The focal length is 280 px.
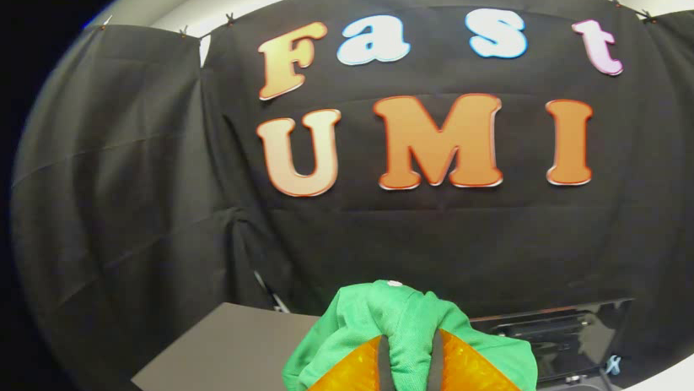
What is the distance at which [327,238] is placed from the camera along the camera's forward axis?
41.38 inches

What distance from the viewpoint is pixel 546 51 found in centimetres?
61.7

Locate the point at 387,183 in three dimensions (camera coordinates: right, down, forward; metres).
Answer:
(0.129, -0.045, 0.889)

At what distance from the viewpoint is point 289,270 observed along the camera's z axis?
1261 millimetres

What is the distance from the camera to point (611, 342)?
24.6 cm

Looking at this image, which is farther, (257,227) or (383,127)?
(257,227)

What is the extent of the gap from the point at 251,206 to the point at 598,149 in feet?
4.473

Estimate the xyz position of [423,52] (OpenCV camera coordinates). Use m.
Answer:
(0.216, -0.546, 0.772)

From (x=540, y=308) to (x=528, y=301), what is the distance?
0.252 feet

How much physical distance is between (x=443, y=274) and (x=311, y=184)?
1.971ft

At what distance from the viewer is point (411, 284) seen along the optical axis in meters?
0.937

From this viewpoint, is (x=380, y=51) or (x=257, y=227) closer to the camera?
(x=380, y=51)

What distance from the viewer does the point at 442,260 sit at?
873 mm

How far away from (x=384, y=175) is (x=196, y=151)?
0.759 m

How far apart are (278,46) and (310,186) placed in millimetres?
676

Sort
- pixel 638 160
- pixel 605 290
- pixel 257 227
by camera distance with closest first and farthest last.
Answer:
pixel 638 160 < pixel 605 290 < pixel 257 227

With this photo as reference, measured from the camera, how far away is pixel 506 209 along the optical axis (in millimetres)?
763

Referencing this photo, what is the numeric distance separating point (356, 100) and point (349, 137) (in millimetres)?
147

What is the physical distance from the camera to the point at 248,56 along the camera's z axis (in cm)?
100.0

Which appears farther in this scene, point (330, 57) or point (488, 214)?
point (330, 57)

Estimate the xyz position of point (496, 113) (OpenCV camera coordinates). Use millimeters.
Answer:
(436, -304, 725)

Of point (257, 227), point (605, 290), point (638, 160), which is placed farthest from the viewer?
point (257, 227)

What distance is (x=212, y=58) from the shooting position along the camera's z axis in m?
1.032
